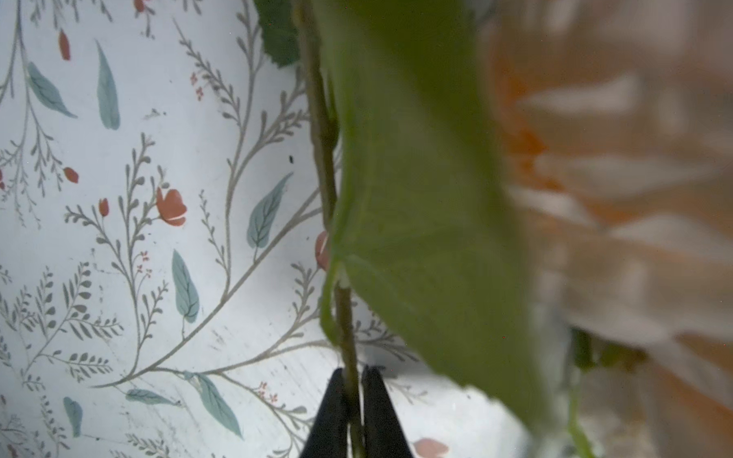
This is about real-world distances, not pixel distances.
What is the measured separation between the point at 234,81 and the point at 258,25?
18 mm

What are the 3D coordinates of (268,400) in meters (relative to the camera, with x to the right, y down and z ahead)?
(-0.043, 0.070, 0.118)

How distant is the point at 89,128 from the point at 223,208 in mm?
75

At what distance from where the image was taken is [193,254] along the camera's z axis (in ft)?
0.371

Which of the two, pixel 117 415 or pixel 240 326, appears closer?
pixel 240 326

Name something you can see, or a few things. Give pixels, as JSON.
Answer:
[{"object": "peach-orange bloom", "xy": [636, 201]}, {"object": "leaf", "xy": [413, 201]}]

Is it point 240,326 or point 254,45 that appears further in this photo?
point 240,326

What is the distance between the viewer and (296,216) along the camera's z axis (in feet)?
0.314

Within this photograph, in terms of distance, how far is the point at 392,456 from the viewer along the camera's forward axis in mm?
60

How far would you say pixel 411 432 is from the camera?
0.330 ft

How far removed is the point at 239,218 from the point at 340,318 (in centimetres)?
5.2

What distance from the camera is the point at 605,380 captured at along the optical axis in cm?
6.5

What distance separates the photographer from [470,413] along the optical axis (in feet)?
0.304

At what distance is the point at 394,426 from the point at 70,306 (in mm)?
190

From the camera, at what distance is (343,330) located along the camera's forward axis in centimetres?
9.9

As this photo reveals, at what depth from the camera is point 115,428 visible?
0.524ft

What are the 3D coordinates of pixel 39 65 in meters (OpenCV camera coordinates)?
(-0.146, -0.068, 0.116)

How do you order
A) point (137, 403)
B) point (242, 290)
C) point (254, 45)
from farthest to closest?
point (137, 403) → point (242, 290) → point (254, 45)
